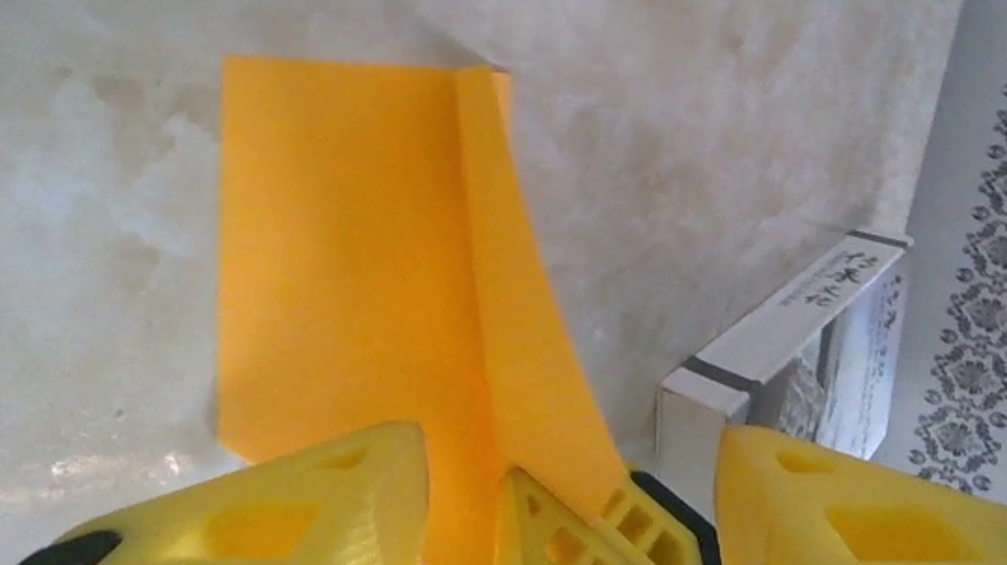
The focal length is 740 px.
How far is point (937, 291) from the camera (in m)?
0.694
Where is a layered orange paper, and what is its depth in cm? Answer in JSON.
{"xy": [385, 293], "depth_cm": 21.5}
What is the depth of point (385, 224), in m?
0.212
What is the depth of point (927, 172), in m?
0.713
